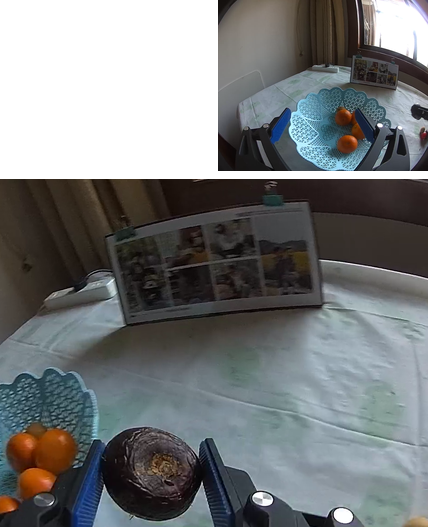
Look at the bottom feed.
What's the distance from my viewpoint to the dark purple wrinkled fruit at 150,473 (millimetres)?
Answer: 92 mm
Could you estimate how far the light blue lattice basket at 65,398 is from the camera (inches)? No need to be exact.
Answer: 10 in
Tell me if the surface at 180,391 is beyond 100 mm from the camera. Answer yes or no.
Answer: yes
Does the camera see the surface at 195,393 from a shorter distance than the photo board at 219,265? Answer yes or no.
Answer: yes
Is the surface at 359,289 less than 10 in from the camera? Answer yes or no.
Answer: no
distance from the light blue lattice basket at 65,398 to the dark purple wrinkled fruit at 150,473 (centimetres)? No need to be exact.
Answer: 20 cm
